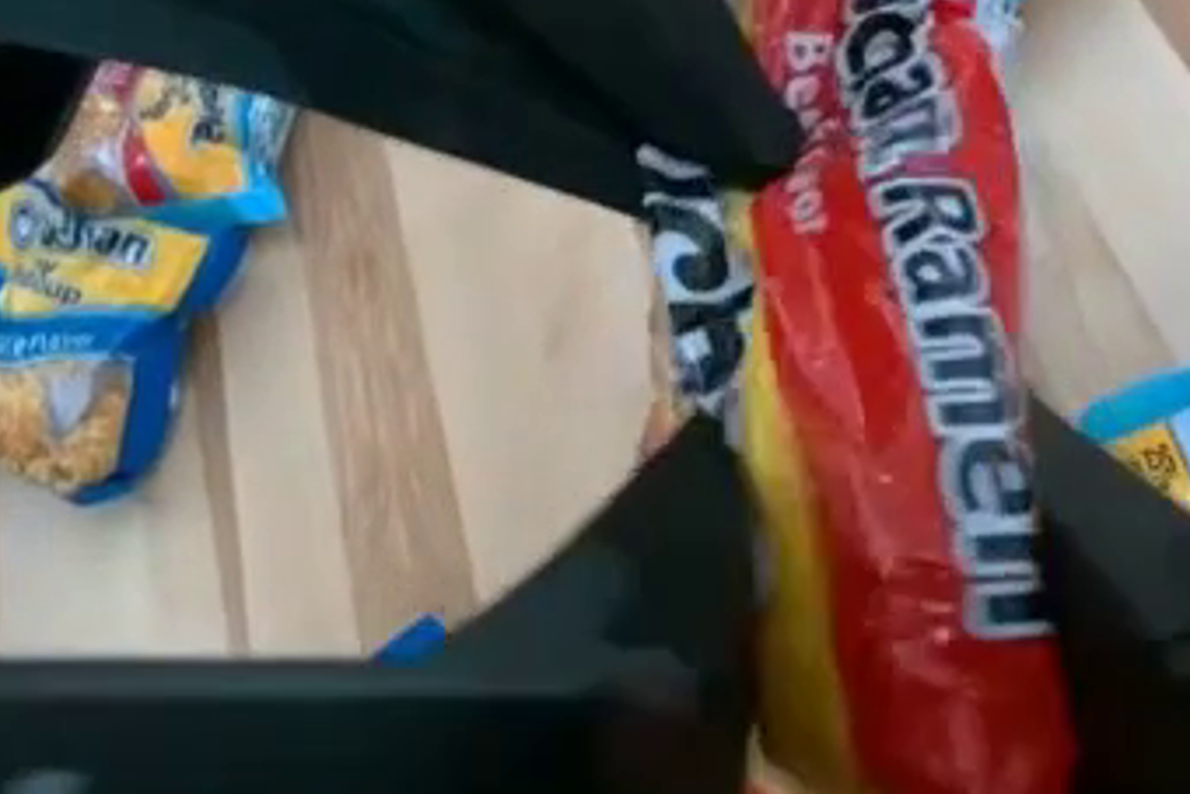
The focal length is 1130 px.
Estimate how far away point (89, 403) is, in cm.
40.4
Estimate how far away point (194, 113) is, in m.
0.441
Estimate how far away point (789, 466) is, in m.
0.085
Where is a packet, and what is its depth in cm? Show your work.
Pixel: (75, 292)
Edges: (6, 468), (107, 219)
Size in pixels = sqrt((107 - 6)^2 + (468 - 219)^2) = 269 px
Actual size: about 9.7 cm
Distance = focal length * actual size / size in pixels = 1130 * 9.7 / 269 = 40.7 cm
